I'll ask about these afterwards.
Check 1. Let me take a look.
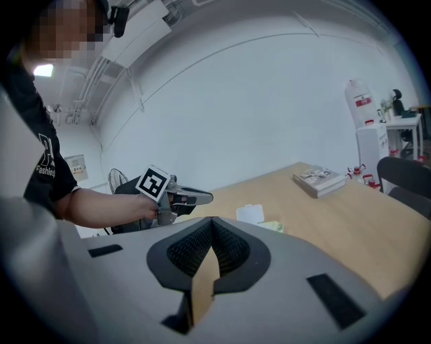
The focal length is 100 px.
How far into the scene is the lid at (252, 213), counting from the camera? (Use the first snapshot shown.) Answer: 0.313 m
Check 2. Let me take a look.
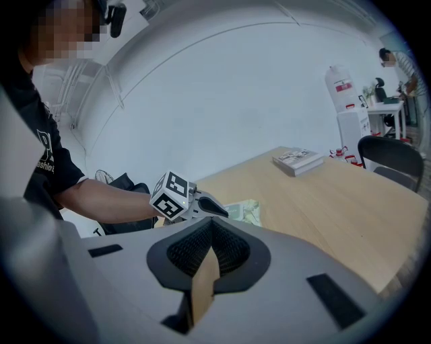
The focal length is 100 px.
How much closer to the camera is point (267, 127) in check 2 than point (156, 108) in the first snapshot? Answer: 0.226 m
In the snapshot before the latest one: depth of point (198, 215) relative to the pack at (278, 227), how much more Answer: 0.355 m
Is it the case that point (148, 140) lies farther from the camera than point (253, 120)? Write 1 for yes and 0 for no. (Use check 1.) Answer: 1
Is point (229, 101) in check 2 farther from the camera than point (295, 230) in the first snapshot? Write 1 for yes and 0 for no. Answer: 1
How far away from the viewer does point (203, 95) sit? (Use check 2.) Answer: 0.847 m
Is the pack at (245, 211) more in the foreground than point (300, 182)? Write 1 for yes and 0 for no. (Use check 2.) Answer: 1
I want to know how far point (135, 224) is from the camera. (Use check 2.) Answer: 0.719 m
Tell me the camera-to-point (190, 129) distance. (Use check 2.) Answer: 0.955 m
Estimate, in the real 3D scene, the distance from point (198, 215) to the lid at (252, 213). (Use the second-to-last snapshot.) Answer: 0.403 m
